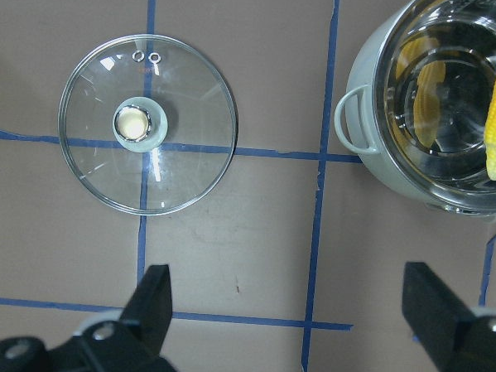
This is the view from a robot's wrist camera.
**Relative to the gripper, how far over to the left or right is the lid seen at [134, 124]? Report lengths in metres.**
0.164 metres to the left

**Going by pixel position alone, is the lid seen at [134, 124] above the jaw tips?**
yes

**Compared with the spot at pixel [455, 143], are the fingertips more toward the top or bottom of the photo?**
bottom

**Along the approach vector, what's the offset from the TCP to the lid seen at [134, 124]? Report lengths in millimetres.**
306 millimetres

